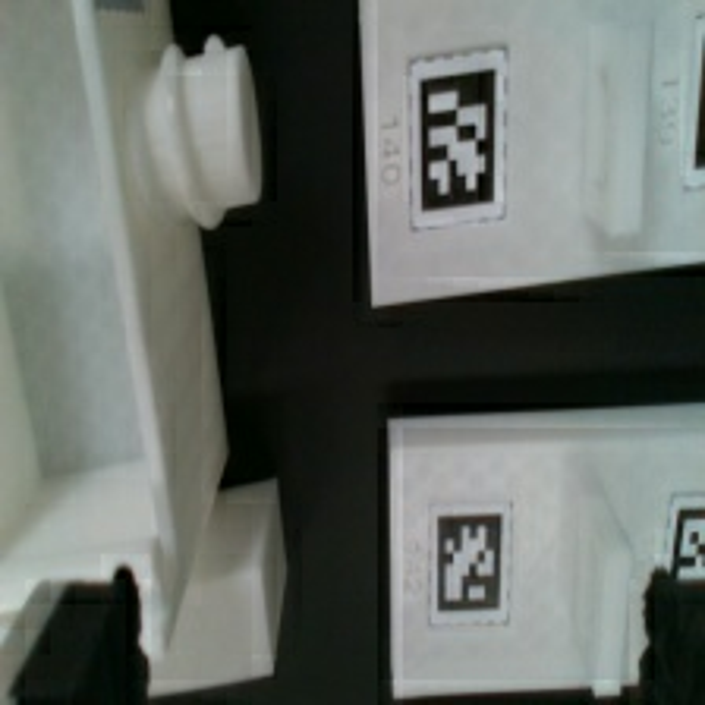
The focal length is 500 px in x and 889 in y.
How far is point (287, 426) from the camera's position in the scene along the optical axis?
163 mm

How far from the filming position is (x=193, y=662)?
14.3 cm

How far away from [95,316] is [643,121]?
0.505 feet

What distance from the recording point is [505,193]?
0.447 feet

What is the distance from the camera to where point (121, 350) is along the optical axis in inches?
6.13

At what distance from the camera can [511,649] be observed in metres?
0.163

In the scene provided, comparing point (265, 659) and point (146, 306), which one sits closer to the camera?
point (146, 306)

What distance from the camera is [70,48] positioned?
0.140 meters

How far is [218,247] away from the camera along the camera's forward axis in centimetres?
15.1

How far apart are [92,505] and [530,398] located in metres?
0.136

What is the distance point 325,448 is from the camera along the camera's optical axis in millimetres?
164

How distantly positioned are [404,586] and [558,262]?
73mm

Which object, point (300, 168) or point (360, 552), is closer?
point (300, 168)

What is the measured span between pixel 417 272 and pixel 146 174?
0.071 metres

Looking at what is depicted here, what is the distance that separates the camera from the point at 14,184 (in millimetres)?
146

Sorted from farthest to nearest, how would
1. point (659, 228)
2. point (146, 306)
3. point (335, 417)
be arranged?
point (335, 417)
point (659, 228)
point (146, 306)

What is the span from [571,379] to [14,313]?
17.4cm

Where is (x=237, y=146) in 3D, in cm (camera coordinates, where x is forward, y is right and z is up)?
(11.0, -2.6, 2.5)

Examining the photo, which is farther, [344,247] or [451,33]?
[344,247]

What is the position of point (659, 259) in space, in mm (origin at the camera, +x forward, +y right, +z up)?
(139, 84, 14)

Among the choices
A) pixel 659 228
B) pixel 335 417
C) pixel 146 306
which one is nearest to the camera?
pixel 146 306

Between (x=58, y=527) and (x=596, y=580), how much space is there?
0.155 meters

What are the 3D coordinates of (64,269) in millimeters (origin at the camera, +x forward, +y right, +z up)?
(151, -89, 13)
